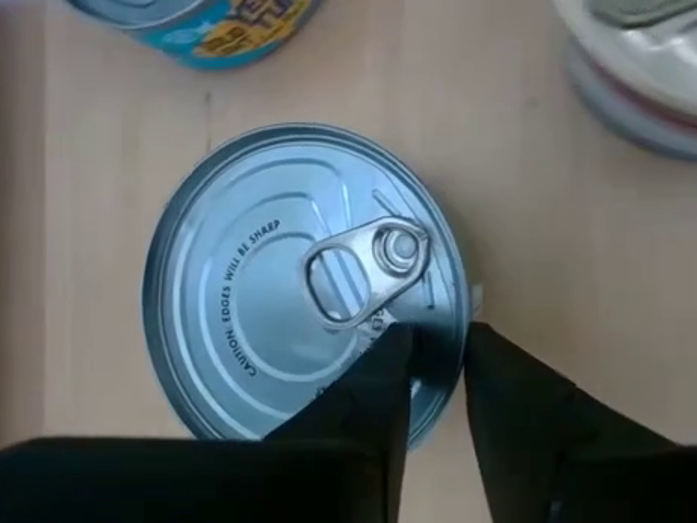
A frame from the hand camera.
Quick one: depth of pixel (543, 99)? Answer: approx. 12.0 centimetres
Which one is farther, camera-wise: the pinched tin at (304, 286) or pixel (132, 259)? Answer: pixel (132, 259)
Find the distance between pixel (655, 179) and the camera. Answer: approx. 11.0 centimetres
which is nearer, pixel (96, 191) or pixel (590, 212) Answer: pixel (590, 212)
